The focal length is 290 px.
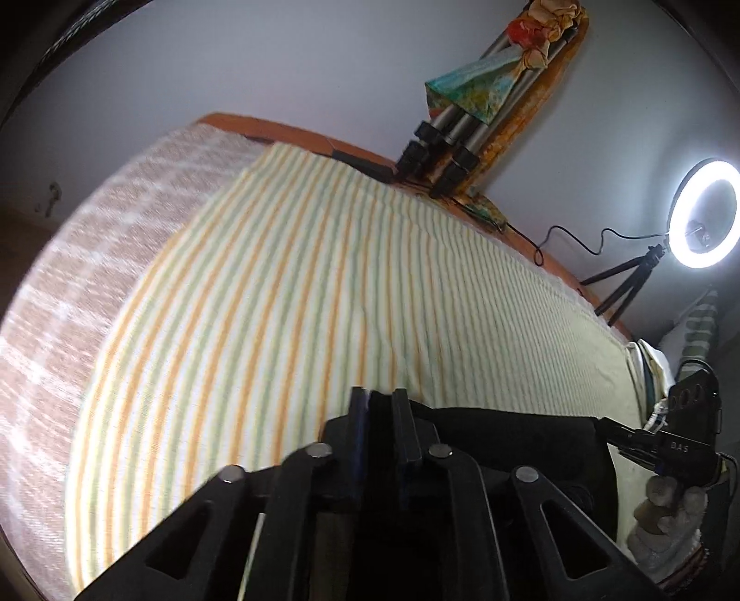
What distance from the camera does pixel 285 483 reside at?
61mm

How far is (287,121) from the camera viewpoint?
280mm

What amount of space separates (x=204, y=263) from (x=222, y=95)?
0.289 metres

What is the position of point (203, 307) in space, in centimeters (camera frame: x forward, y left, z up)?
(12.5, 8.6, 0.5)

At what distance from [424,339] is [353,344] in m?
0.051

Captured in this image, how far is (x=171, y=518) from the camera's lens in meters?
0.043

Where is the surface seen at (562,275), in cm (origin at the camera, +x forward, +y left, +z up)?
(41.2, -33.0, 7.3)

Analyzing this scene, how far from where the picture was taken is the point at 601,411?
0.825 ft

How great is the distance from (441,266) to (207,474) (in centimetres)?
21.7

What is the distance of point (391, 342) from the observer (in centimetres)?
16.6

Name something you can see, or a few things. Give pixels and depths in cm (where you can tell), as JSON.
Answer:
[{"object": "small black garment", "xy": [509, 444], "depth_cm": 14.1}, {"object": "lit ring light", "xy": [706, 213]}, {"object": "black cable", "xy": [569, 236]}, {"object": "brown woven cover", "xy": [93, 278]}]

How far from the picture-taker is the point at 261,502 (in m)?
0.062

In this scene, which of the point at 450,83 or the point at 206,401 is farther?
the point at 450,83

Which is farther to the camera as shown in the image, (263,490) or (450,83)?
(450,83)

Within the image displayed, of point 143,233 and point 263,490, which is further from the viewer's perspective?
point 143,233

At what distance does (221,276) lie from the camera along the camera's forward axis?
13.8 centimetres

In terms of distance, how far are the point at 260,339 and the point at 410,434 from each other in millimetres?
87

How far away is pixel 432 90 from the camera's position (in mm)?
208
